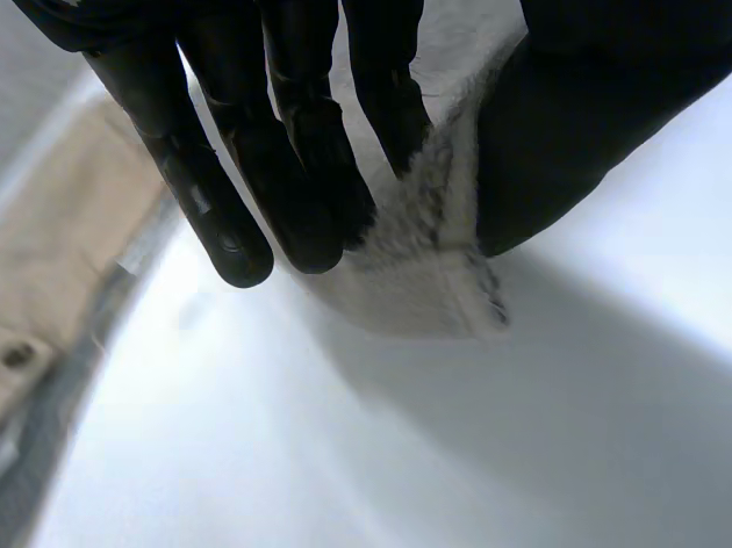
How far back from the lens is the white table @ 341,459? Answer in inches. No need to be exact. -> 8 inches
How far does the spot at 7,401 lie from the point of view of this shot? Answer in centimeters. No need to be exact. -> 30 centimeters
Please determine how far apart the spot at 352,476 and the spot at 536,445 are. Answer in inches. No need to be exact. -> 3 inches
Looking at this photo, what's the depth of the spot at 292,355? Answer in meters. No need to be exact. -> 0.23 meters
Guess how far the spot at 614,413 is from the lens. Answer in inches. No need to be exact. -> 6 inches
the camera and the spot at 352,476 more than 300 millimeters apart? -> no
